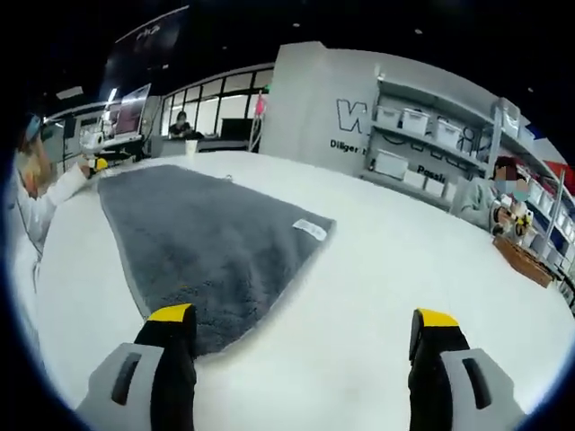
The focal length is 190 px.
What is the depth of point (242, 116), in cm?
365.1
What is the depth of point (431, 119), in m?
1.752
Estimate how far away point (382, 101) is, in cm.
198.2
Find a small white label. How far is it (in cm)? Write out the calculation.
Position in the image: (310, 227)
Endpoints: (296, 221), (326, 237)
Size in pixels = √((326 - 296)² + (237 - 221)²) = 34 px
Real size ≈ 5.8 cm
Depth = focal length · real size / size in pixels = 190 · 5.8 / 34 = 32.4 cm
